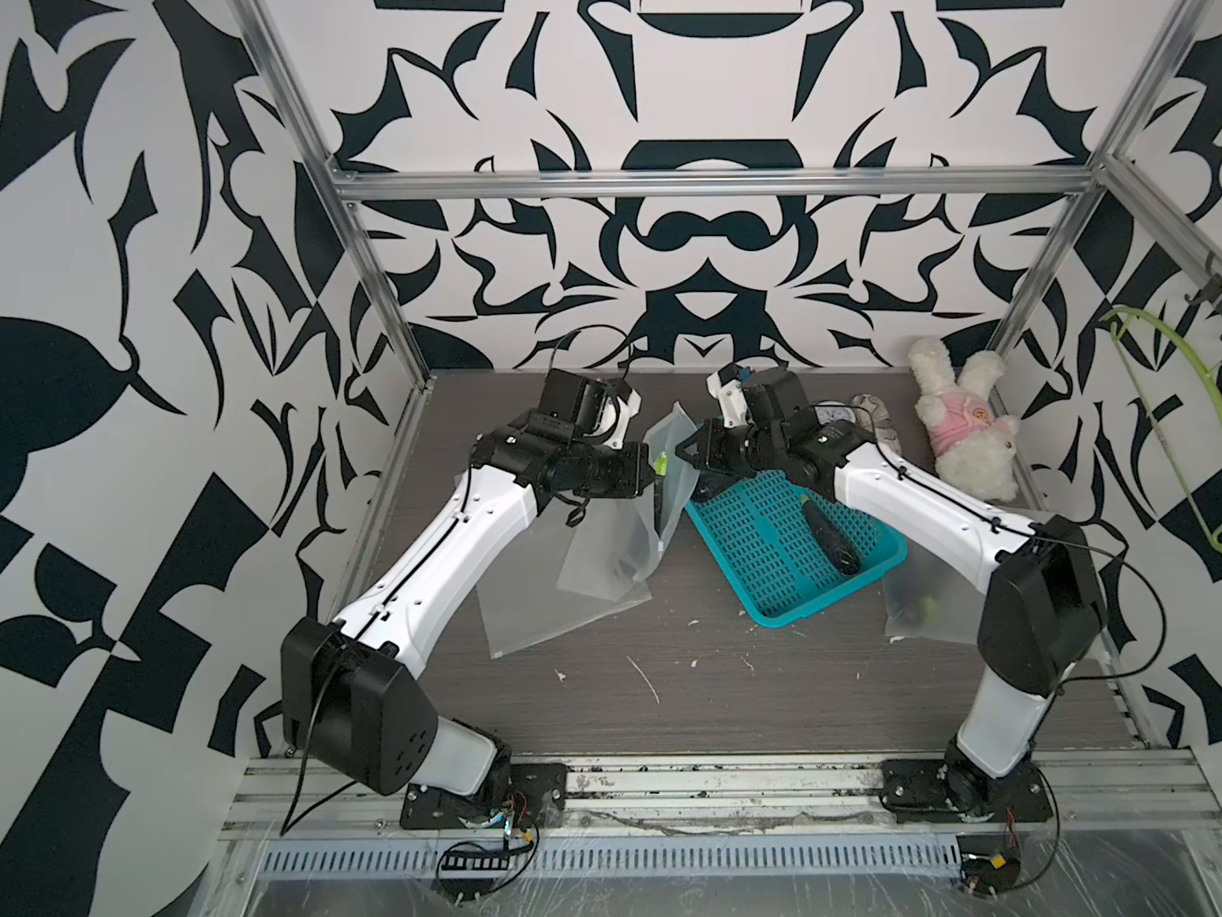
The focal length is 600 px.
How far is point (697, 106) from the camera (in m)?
0.87
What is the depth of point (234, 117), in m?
0.77
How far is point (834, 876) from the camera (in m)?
0.70
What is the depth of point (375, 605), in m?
0.44
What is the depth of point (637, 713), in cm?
82.3
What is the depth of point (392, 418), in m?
1.15
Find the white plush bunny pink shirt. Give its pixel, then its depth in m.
(970, 438), 1.009 m
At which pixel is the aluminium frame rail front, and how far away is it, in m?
(1163, 799), 0.764 m
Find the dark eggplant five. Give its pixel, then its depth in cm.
(840, 549), 93.1 cm
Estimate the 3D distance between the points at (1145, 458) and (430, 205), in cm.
116.4
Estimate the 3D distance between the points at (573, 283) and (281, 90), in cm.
48.9
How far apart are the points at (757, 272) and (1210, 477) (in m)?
0.72
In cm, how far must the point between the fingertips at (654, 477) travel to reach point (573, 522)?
15.7
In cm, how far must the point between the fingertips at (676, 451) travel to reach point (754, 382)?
21.0
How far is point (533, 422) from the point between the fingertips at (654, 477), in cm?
22.8
